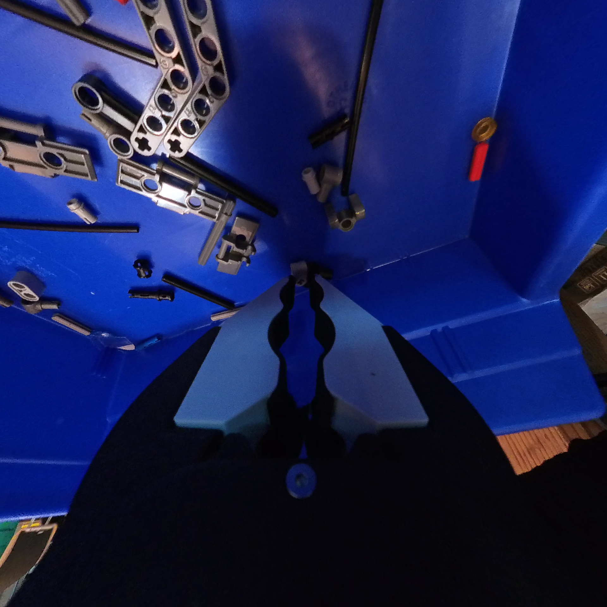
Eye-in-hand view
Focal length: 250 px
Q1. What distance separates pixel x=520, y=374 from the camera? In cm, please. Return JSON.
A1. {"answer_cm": 11.6}

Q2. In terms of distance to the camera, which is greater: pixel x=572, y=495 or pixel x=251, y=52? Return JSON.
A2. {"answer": "pixel x=572, y=495"}

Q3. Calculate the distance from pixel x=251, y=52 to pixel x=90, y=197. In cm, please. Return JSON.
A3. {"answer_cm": 8.5}

